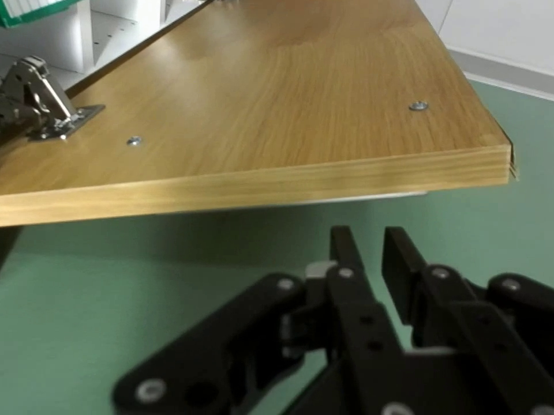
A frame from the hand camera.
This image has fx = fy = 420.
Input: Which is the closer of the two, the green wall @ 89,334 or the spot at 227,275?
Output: The green wall @ 89,334.
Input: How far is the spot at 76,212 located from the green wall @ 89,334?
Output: ~6.4cm.
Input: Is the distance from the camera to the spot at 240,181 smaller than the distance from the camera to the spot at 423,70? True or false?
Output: True.
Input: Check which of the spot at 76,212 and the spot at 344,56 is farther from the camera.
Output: The spot at 344,56.
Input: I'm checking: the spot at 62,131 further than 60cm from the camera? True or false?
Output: False.
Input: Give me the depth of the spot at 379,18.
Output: ~40.4cm.
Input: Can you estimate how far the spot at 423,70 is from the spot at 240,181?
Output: ~15.3cm.
